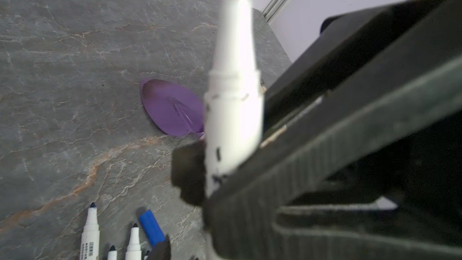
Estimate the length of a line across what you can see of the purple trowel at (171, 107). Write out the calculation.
True size ~ 7.4 cm
Edges: (171, 82), (171, 135)
Size in pixels = 135 - 82 = 53 px
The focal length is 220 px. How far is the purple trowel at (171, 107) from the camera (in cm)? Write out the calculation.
Depth = focal length * true size / size in pixels = 220 * 7.4 / 53 = 30.7 cm
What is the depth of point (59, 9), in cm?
29.5
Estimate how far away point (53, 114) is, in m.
0.227
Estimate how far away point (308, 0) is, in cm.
70.2
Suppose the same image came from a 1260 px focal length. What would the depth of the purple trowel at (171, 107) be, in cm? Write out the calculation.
Depth = focal length * true size / size in pixels = 1260 * 7.4 / 53 = 175.9 cm
